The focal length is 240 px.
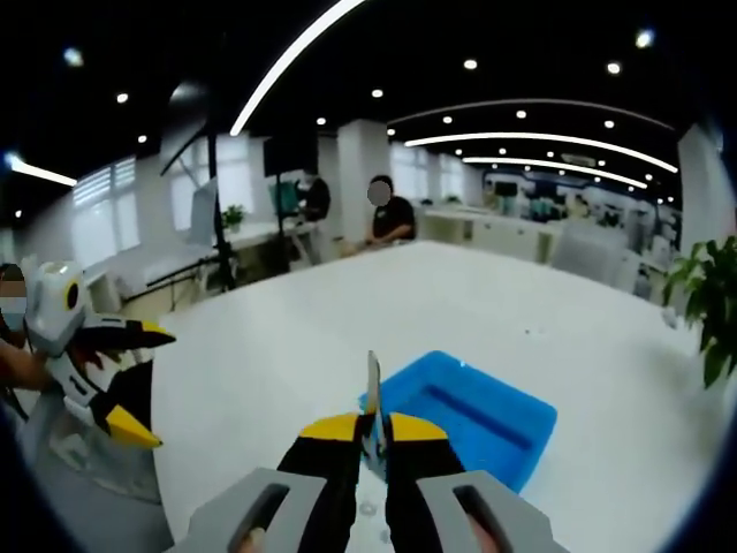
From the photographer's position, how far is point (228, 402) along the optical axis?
0.885 feet

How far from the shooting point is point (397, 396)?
0.847ft

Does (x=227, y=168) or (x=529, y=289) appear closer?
(x=529, y=289)

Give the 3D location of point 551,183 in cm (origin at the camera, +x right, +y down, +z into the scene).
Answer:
(352.8, -216.9, 347.2)

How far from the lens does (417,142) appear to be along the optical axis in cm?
440.5

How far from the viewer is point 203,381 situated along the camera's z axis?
0.986 ft

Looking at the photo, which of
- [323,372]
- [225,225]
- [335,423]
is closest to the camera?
[335,423]

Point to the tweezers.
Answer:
(374, 391)

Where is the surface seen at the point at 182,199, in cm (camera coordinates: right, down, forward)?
(-320.5, -159.2, 297.6)

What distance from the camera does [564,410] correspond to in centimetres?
21.7

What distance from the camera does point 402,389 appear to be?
261mm

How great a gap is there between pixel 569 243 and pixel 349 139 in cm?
357.9

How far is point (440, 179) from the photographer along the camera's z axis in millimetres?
5179

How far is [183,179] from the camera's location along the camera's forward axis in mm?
2868

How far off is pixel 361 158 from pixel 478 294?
3.551 metres

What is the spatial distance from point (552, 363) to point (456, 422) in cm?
21.0

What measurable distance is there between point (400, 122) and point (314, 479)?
195.74 inches

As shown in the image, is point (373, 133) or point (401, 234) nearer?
point (401, 234)
